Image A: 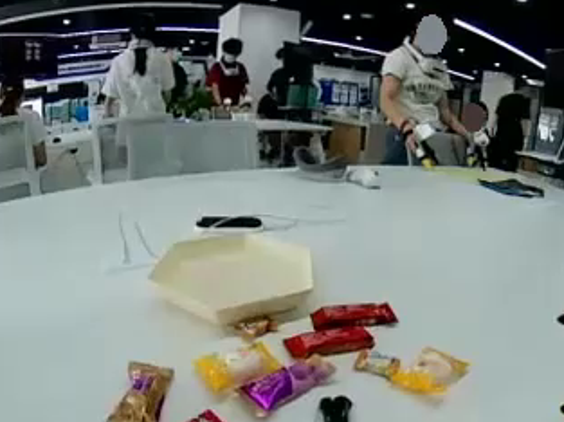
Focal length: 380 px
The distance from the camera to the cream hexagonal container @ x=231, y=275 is 504 millimetres.
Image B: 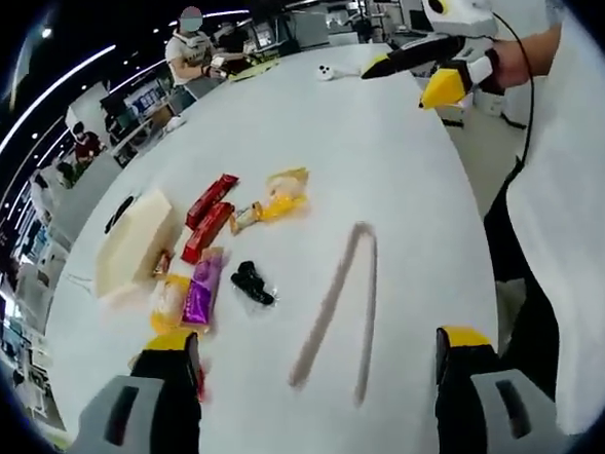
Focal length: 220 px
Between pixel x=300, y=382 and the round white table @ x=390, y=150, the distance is 274 millimetres.
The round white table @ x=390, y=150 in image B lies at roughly 254 millimetres from the camera.
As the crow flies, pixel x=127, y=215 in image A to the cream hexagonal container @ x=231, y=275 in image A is 381 millimetres.
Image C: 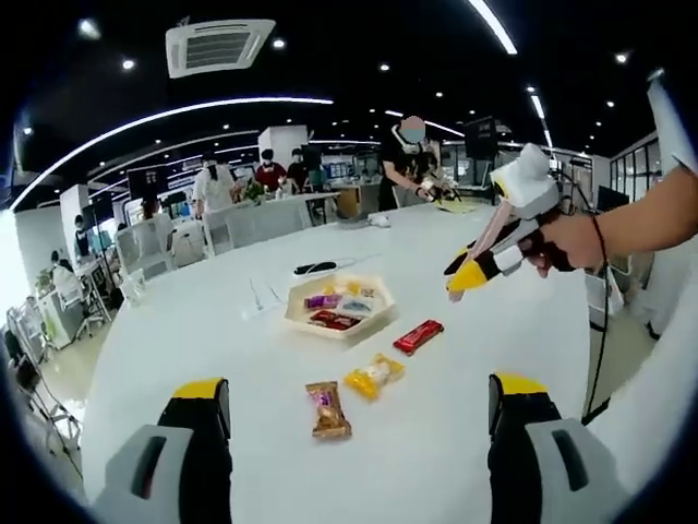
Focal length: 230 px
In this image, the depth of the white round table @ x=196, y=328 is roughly 408 millimetres.
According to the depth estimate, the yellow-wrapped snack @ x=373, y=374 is 275 millimetres from the camera.
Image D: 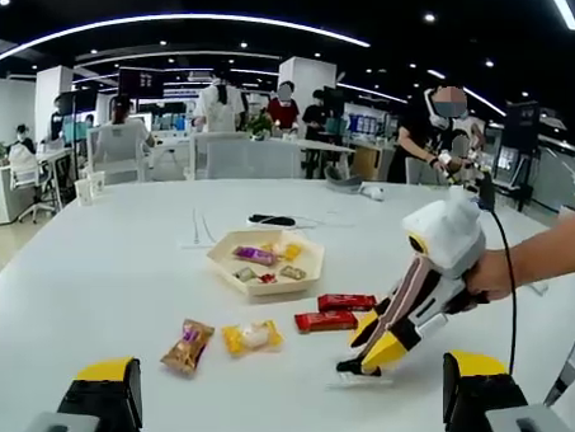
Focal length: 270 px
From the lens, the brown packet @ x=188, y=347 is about 265 millimetres away.
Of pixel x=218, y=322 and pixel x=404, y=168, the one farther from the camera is pixel x=404, y=168.
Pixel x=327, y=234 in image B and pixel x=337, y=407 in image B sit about 149 millimetres from each other.
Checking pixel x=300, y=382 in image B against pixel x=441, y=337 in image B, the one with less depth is pixel x=441, y=337 in image B.
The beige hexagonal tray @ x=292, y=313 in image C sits 416 millimetres from the camera.
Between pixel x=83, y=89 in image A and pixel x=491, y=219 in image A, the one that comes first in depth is pixel x=491, y=219 in image A.
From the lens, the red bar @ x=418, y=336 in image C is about 345 millimetres away.
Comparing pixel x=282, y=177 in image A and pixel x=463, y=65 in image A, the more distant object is pixel x=463, y=65 in image A.
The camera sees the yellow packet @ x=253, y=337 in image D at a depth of 303 millimetres.
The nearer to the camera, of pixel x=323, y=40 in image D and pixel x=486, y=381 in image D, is pixel x=486, y=381 in image D.
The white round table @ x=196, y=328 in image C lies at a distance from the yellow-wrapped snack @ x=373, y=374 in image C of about 393 millimetres.
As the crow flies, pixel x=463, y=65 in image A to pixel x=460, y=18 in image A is 1047 millimetres.
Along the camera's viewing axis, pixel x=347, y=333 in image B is 143 millimetres out.
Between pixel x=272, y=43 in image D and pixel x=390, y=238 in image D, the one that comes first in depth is pixel x=390, y=238 in image D.
